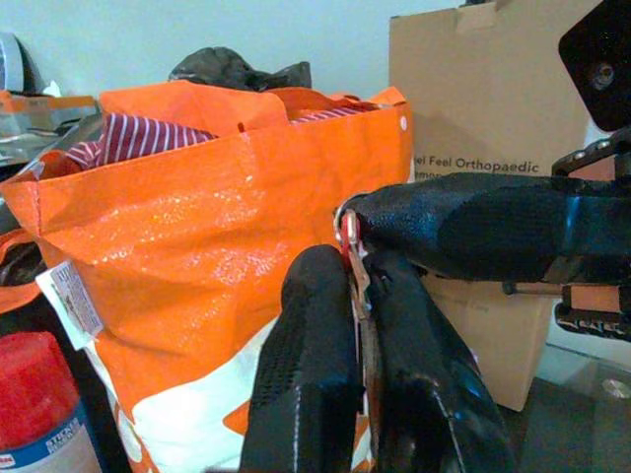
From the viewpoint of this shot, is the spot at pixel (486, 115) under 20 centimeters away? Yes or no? no
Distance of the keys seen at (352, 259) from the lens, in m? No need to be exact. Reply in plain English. From where the picture was taken, the keys seen at (352, 259) is about 0.09 meters away.
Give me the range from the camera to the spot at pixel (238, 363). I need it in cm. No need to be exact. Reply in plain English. The distance between the lens and the spot at pixel (238, 363) is 26 centimeters.
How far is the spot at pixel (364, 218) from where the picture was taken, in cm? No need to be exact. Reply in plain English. The camera is separated from the spot at pixel (364, 218) by 10 centimeters.
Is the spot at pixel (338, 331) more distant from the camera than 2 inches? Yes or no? yes
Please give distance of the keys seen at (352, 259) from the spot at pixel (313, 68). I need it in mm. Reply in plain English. Between the keys seen at (352, 259) and the spot at pixel (313, 68), the distance is 590 millimeters.
